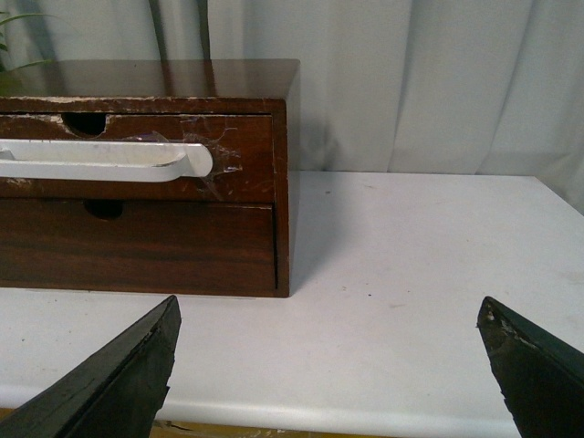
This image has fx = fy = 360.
> Distance to the point at column 510, row 160 exceeds distance to the point at column 323, row 416 by how much in meters? Leave out the unit.
0.352
> Guess how far the point at column 307, row 54 is from the lens. Use meters. Leave out the unit.
0.563
> The point at column 364, row 86 is how far from the camera in meters? Leave out the unit.
0.578
> Measure the straight-line distance from the point at column 307, row 54 to the point at column 19, row 111. Use meters. Leave out the unit.
0.400
> What's the depth to the point at column 206, row 310 in meters? Leave out the unit.
0.379
> Which object has the greater depth, the point at column 19, row 111 or the point at column 393, row 149?
point at column 393, row 149
